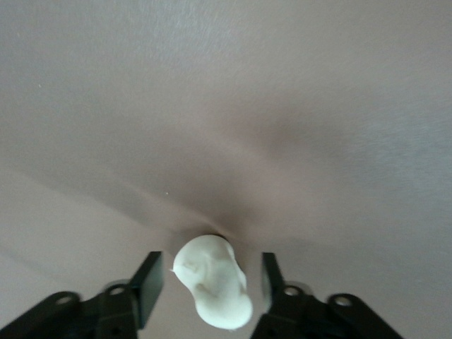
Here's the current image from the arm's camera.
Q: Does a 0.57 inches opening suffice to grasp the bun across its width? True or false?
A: false
